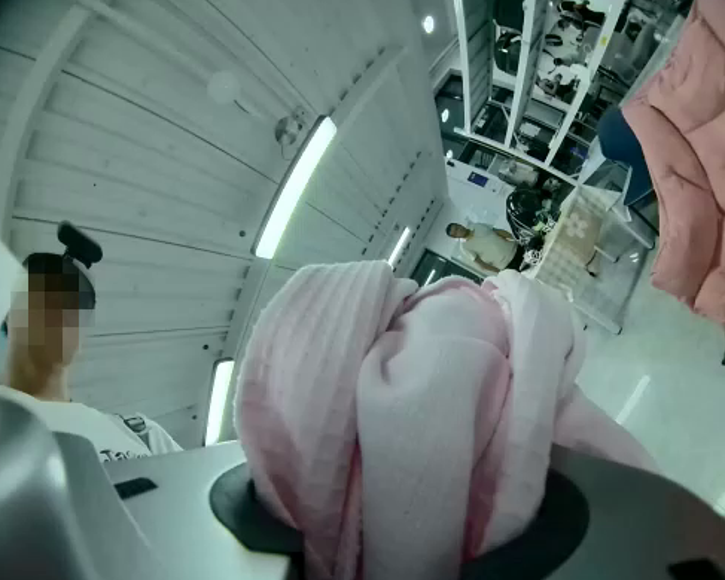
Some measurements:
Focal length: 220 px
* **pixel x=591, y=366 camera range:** 3.7 feet.
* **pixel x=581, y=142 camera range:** 4.7 feet.
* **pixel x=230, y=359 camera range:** 6.2 feet.
